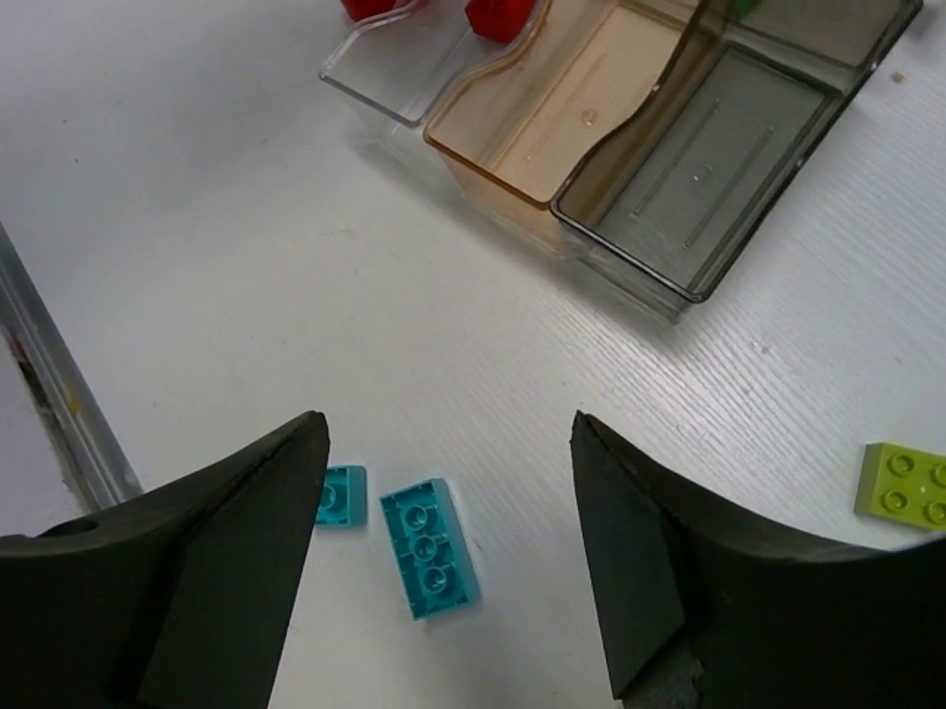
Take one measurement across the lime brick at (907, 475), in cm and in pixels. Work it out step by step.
True size: about 3.2 cm
Edge pixels: (897, 522), (914, 450)
Size in the image = sqrt((914 - 897)^2 + (522 - 450)^2) = 74 px
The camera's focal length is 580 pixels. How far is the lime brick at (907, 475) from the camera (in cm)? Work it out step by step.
Depth = focal length * true size / size in the image = 580 * 3.2 / 74 = 25.1 cm
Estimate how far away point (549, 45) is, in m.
0.324
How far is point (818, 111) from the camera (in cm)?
30.0
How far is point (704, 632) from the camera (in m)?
0.067
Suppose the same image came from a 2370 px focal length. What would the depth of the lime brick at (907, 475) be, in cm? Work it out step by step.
Depth = focal length * true size / size in the image = 2370 * 3.2 / 74 = 102.5 cm
